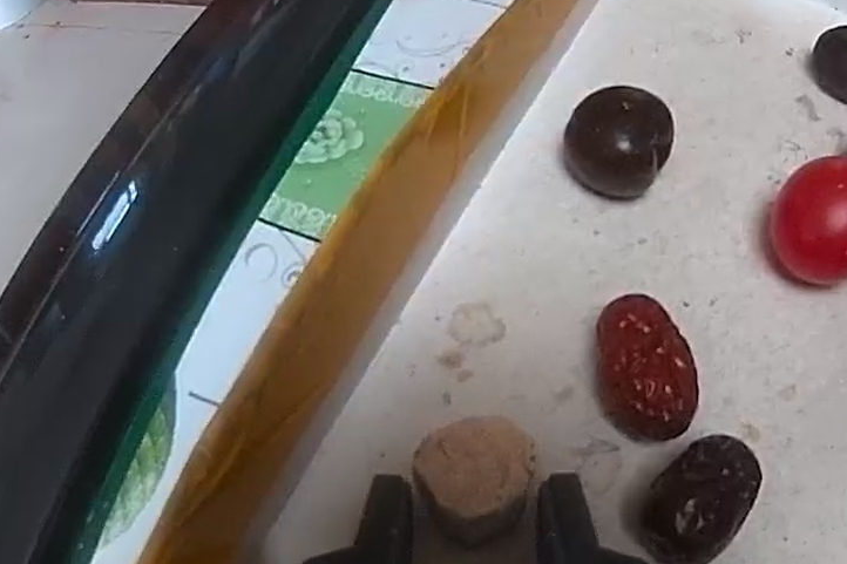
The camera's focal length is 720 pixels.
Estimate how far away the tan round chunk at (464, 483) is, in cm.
12.2
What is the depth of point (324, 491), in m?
0.128
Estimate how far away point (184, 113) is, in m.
0.177
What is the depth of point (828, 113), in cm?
19.9
